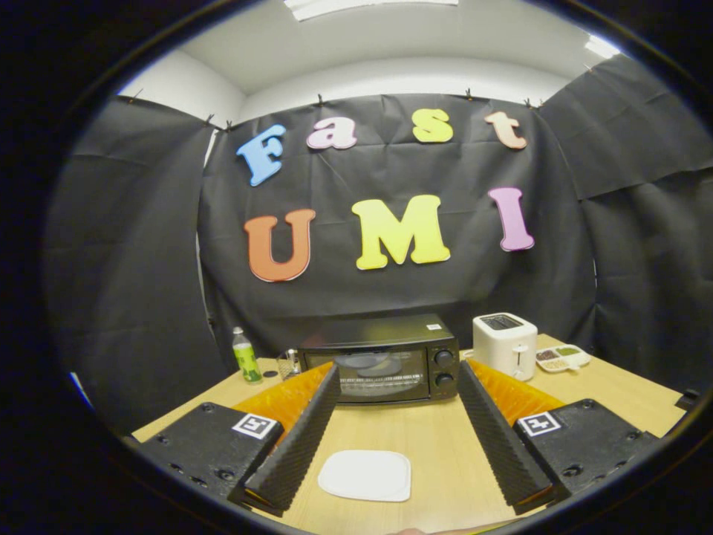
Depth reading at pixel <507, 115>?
0.836m
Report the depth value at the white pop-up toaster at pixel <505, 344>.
0.423m
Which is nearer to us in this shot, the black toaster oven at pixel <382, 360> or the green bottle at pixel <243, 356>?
the black toaster oven
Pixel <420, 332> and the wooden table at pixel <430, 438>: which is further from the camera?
pixel <420, 332>
